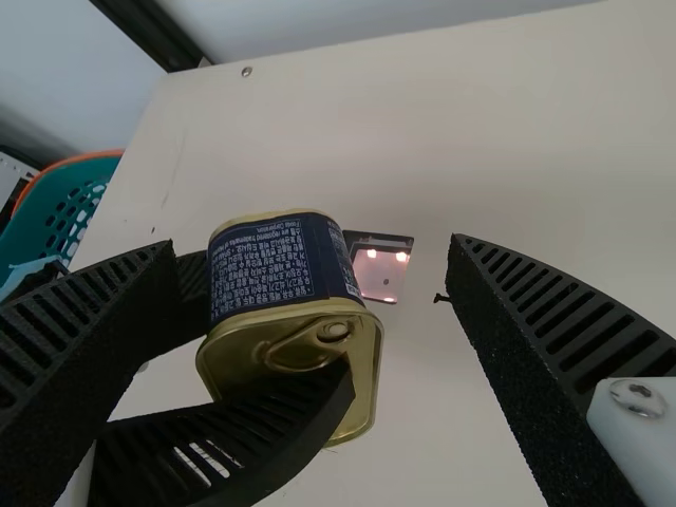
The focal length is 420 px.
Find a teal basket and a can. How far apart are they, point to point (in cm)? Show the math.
Teal basket: at (48, 226), depth ≈ 67.5 cm
Can: at (289, 312), depth ≈ 11.5 cm
Difference across the image ≈ 46.9 cm
Depth difference = 67.5 - 11.5 = 56.0 cm
Distance = sqrt(difference across the image^2 + depth difference^2) = sqrt(46.9^2 + 56.0^2) = 73.0 cm
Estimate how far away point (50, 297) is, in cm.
8.8
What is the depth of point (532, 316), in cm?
8.4
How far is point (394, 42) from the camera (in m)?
0.380
